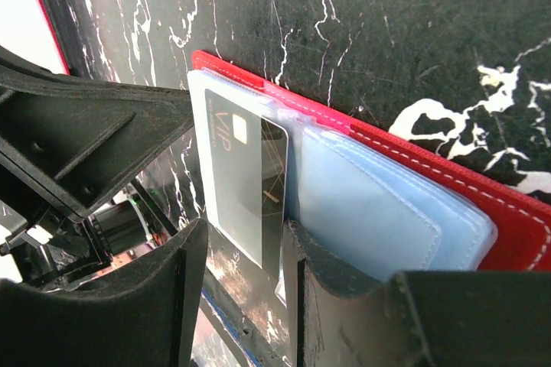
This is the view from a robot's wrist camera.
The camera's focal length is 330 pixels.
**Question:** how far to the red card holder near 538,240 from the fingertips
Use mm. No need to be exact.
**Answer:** 104 mm.

